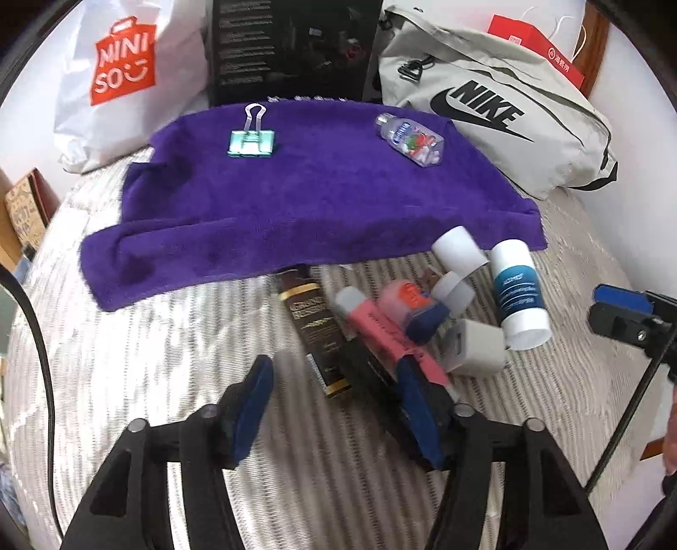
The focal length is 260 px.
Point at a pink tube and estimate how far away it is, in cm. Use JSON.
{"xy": [381, 334], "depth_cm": 13.3}
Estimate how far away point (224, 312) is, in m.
0.141
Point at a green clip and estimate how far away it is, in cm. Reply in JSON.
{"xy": [252, 142], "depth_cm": 20.8}
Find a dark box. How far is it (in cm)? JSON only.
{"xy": [315, 322], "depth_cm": 13.4}
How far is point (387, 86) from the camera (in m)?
0.283
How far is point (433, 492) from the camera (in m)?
0.099
